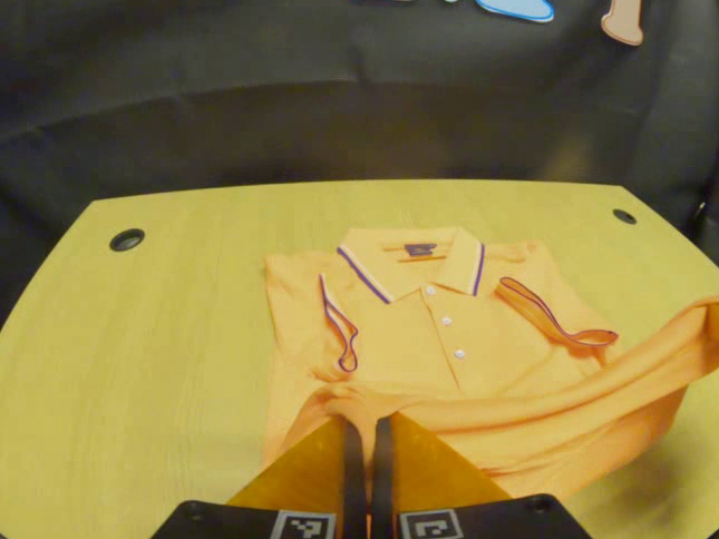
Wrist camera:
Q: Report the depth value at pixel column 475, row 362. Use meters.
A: 0.318
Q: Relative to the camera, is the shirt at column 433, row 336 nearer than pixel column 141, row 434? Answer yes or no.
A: No.
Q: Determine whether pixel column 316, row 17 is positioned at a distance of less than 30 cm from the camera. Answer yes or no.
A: No.
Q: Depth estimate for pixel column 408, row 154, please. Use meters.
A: 0.645
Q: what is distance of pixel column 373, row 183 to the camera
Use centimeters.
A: 61.8
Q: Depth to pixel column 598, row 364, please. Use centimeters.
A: 30.4
